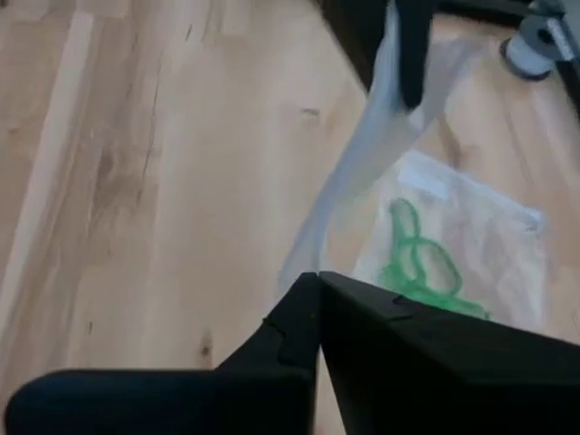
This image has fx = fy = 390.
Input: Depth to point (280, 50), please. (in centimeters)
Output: 38.2 centimeters from the camera.
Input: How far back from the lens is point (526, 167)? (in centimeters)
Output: Somewhere near 40.2 centimeters.
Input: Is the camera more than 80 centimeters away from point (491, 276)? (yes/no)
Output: no
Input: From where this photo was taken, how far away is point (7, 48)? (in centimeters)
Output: It's roughly 30.6 centimeters from the lens.
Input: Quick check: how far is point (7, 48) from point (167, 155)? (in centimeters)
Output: Looks like 15.7 centimeters.
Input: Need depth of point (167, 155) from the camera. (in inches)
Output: Approximately 11.9 inches.
